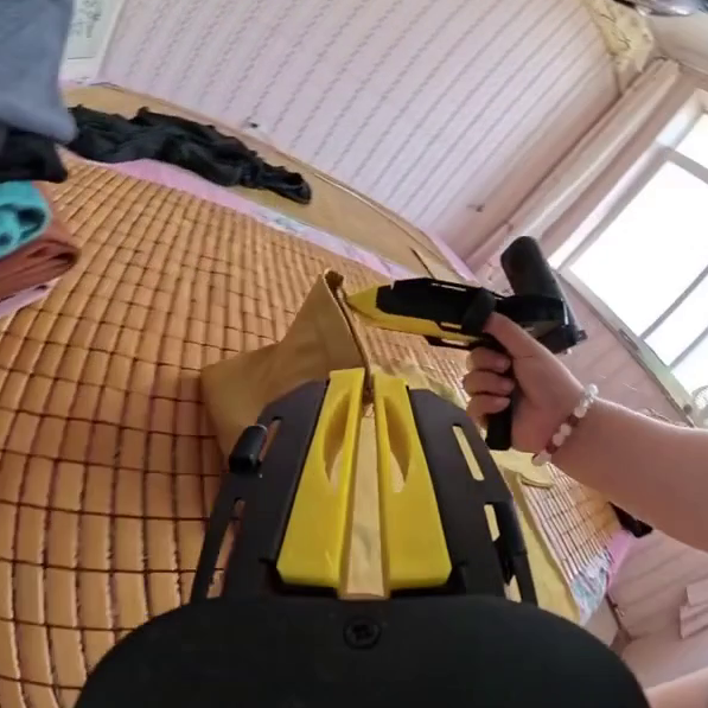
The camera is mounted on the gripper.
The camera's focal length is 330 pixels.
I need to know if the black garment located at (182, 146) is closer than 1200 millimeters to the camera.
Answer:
Yes.
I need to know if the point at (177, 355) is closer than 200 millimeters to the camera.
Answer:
No.
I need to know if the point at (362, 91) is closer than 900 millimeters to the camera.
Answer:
No.
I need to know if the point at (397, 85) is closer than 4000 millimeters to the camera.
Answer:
Yes.
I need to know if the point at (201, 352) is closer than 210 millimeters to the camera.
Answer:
No.
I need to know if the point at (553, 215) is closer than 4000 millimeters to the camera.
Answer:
Yes.
